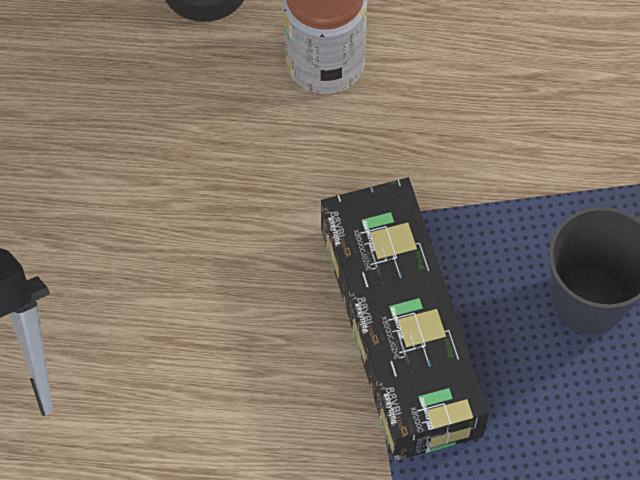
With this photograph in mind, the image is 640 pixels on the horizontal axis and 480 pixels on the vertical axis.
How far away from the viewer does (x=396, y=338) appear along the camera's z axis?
1.406 meters

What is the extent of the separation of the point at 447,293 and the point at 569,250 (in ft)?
0.371

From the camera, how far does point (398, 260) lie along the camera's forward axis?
143.4 cm

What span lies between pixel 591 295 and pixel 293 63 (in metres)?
0.326

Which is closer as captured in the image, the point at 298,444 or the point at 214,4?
the point at 298,444

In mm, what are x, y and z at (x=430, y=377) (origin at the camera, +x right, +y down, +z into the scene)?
(87, 108, 1392)

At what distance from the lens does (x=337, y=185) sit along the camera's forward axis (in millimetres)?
1532

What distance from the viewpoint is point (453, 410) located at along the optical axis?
1.381m

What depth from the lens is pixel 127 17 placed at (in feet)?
5.261

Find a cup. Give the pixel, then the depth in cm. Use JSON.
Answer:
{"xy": [595, 269], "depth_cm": 149.1}

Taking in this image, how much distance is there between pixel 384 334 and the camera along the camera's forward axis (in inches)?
55.42

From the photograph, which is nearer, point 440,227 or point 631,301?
point 631,301

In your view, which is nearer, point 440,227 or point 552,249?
point 552,249

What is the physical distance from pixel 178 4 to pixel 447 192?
0.971 feet

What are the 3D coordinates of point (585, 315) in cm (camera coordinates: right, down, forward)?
(21.2, 6.0, 141.6)

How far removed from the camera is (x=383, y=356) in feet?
4.593

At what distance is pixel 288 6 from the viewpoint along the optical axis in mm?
1476

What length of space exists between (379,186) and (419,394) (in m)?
0.184
